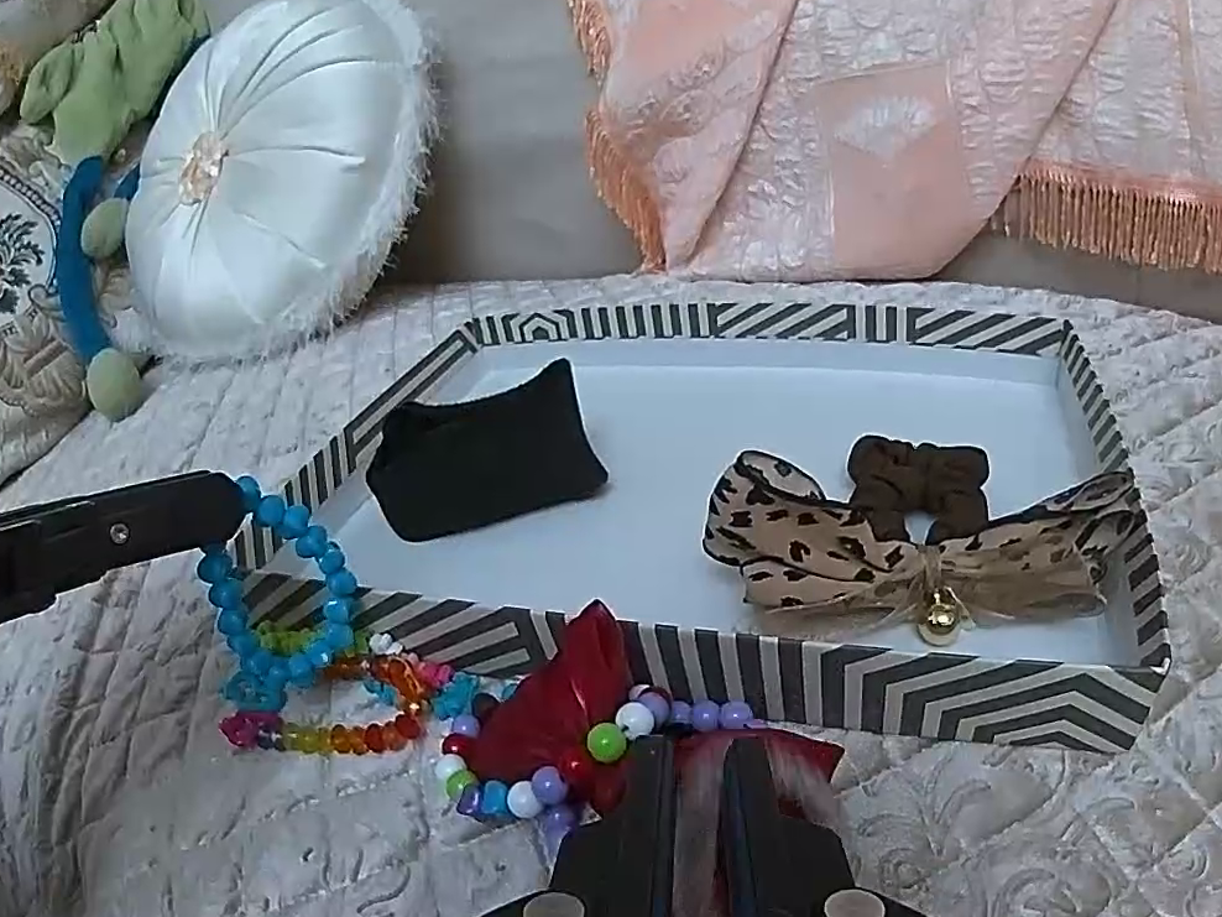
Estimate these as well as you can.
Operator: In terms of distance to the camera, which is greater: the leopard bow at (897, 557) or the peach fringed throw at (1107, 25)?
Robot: The peach fringed throw.
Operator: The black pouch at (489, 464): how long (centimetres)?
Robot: 9.0 cm.
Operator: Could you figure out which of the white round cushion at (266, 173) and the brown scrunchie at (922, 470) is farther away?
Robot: The white round cushion.
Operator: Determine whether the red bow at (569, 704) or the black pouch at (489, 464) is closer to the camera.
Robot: The red bow.
